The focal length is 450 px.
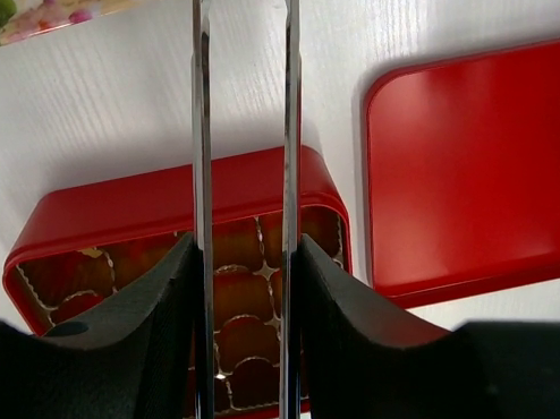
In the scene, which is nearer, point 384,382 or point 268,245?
point 384,382

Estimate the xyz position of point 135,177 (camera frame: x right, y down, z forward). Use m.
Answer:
(-0.086, -0.019, 0.261)

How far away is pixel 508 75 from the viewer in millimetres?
258

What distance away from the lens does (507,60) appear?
9.92 inches

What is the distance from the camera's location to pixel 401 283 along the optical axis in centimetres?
34.5

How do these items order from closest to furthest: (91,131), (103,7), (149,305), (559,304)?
(149,305) → (103,7) → (91,131) → (559,304)

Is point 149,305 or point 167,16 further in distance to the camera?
point 167,16

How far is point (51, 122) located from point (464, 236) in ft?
0.921

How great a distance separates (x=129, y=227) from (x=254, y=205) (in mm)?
63

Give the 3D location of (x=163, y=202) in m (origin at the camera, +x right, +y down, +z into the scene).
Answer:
(-0.062, -0.004, 0.234)

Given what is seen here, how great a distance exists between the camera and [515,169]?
297mm

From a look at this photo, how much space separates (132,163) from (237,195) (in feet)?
0.244

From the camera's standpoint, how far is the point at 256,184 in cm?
23.5

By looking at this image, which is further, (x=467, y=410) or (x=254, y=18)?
(x=254, y=18)

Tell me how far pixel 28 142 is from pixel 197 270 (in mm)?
179

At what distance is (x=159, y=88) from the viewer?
0.770 ft

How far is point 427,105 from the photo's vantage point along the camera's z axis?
0.858 ft

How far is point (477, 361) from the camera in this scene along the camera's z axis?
1.40 inches

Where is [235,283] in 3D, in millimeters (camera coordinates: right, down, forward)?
(-27, 44, 265)

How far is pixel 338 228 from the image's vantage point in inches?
9.44

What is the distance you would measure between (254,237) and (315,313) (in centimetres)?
15.4

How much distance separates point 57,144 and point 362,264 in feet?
0.711

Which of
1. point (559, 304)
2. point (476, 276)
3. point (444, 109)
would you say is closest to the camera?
point (444, 109)
